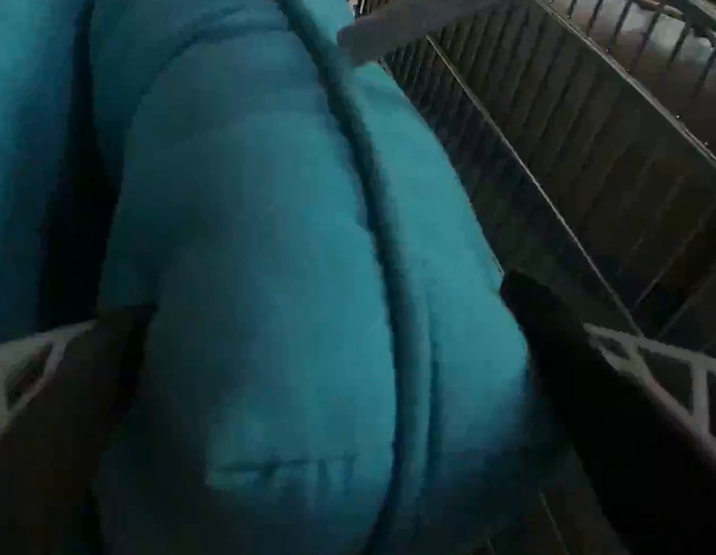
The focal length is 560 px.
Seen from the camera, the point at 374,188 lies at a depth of 10.5 cm.
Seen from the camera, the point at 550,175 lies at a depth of 33.6 cm.
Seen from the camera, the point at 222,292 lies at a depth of 10.3 cm.
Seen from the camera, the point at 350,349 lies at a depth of 9.5 cm.
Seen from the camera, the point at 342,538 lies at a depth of 10.3 cm.
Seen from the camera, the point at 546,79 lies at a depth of 32.6 cm.
